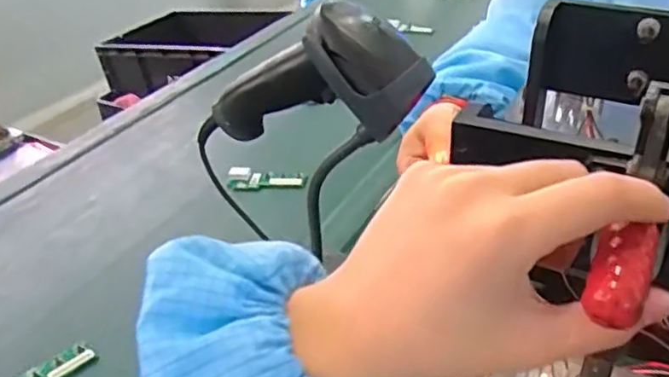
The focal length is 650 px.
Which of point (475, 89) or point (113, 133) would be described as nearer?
point (475, 89)

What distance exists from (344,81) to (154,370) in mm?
269

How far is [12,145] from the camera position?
1.09 metres

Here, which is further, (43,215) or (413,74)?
(43,215)

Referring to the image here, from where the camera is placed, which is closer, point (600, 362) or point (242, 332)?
point (242, 332)

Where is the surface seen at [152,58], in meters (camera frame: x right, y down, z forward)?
(-0.551, -0.394, 2.070)

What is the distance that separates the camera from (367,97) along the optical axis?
0.44m

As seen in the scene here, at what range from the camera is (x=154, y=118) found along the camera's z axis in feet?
3.34

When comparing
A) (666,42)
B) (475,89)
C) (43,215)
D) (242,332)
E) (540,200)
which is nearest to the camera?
(540,200)

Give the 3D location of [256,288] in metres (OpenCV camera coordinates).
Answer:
(-0.029, 0.038, 0.248)

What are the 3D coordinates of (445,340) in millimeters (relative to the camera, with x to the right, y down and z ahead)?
(41, 56, 234)

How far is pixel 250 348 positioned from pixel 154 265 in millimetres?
50

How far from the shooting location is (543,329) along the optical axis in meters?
0.23

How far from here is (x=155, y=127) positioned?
3.270 feet

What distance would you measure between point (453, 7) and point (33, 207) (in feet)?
3.04

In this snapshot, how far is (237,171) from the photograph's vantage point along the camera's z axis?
847 mm

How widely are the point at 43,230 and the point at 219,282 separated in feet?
2.09

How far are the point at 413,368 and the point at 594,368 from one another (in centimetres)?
14.5

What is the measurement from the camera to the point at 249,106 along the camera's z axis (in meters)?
0.52

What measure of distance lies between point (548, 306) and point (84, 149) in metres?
0.85

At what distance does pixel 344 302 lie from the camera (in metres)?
0.24

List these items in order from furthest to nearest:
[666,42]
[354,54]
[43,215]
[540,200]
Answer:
[43,215] → [666,42] → [354,54] → [540,200]

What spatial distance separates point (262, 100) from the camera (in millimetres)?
515
